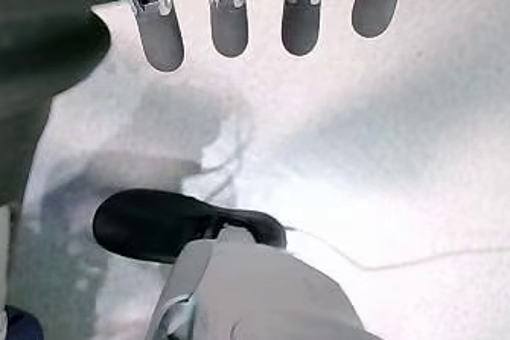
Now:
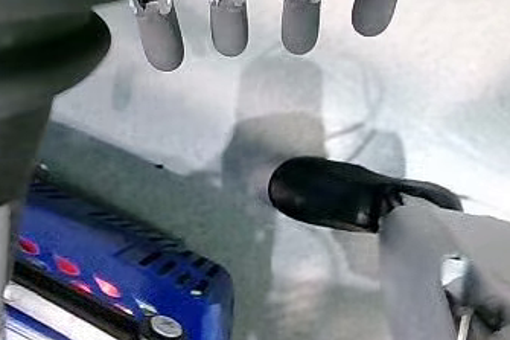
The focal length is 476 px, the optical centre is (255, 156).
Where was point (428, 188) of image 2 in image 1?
[255, 217]
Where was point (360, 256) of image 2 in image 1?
hidden
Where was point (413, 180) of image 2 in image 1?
[242, 210]
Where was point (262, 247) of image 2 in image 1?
[86, 289]
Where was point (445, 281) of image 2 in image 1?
[172, 326]
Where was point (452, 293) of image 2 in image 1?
[179, 338]
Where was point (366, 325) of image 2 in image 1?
out of view
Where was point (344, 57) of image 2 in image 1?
[174, 86]
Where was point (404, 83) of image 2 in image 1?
[232, 113]
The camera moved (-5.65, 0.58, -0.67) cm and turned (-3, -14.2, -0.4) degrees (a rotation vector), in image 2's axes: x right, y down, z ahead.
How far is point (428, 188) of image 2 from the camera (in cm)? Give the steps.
In image 1: (255, 217)
Lens distortion: small
Corrected for the turn = (255, 217) rotated by (3, 14.2, 0.4) degrees = (375, 194)
Shift in x = 375 - 428 = -53 px
Pixels from centre = 375 - 255 = 120 px
Depth = (focal length · move right - pixels from centre · move ahead) / shift = (476 · (-5.65) - 120 · (-0.67)) / (-53) = (-2689.4 - (-80.4)) / (-53) = -2609 / (-53) = 49.2 cm
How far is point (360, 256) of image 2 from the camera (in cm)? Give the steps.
In image 1: hidden, so can't triangulate
Depth ≈ 51.8 cm
